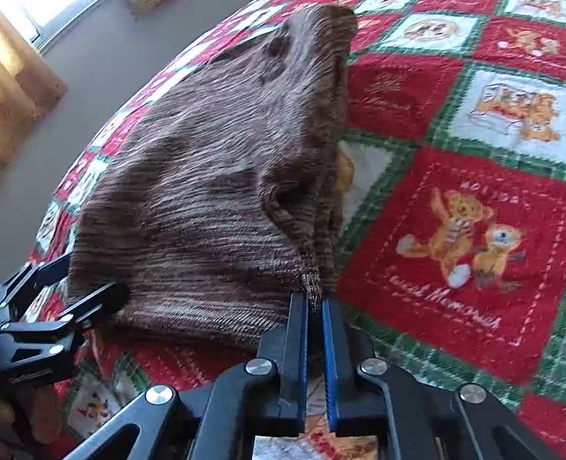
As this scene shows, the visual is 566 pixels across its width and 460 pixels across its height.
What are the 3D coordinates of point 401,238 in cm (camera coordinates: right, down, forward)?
(5.1, 0.4, 13.2)

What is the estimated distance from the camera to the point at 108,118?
116.6 cm

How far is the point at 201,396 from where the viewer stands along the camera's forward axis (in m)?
0.073

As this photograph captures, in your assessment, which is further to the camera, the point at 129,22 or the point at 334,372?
the point at 129,22

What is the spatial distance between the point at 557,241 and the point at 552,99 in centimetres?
10.1

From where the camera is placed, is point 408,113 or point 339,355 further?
point 408,113

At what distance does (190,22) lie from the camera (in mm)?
1210

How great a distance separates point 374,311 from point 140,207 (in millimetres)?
154

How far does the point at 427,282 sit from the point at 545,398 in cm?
6.6

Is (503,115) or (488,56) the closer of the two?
(503,115)

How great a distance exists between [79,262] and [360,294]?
184 mm

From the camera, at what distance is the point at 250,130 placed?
0.162m

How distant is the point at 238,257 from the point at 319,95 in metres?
0.083

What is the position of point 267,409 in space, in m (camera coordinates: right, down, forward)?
(-0.005, 0.043, 0.069)

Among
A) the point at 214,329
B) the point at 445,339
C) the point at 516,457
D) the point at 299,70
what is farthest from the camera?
the point at 299,70

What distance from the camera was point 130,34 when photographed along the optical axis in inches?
42.49

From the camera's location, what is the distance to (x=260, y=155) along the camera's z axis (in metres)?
0.144

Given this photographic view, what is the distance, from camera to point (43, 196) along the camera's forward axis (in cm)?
105.2

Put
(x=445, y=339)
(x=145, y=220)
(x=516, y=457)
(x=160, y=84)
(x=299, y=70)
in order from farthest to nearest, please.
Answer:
(x=160, y=84)
(x=145, y=220)
(x=299, y=70)
(x=445, y=339)
(x=516, y=457)

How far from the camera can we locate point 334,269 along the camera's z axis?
5.17 inches

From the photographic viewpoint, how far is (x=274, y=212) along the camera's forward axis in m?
0.127

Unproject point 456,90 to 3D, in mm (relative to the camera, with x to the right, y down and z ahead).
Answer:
(108, -88, 166)

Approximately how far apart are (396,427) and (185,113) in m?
0.228
